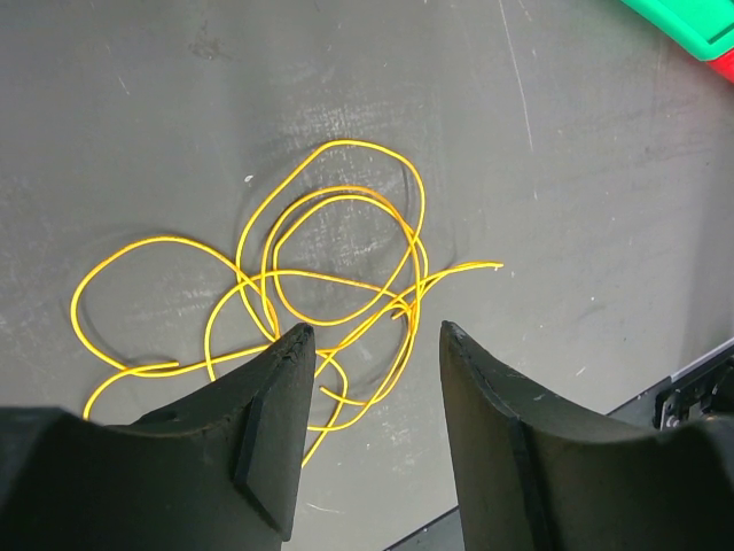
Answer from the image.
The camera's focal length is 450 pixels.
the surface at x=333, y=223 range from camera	23.2cm
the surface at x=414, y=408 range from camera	29.9cm
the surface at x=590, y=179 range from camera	31.0cm
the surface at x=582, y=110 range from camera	28.7cm
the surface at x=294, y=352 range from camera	11.4cm
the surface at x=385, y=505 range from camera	31.6cm
